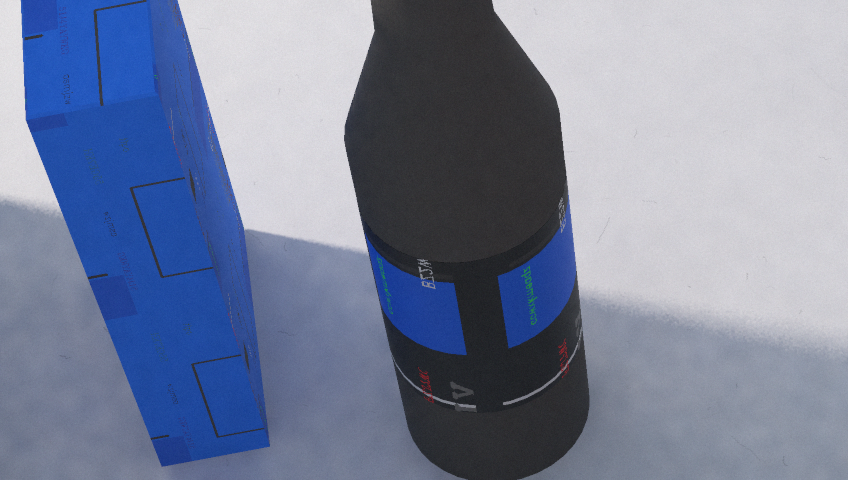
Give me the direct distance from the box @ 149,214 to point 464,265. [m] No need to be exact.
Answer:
Around 0.09 m.
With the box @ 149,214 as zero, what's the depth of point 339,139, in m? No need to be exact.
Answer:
Point 339,139 is farther by 0.18 m.
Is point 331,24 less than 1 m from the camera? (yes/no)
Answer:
yes
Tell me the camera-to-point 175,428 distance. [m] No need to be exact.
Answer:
Roughly 0.70 m from the viewpoint.
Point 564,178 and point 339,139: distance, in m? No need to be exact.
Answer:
0.19 m or so.
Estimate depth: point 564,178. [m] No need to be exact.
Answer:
It's 0.62 m away.
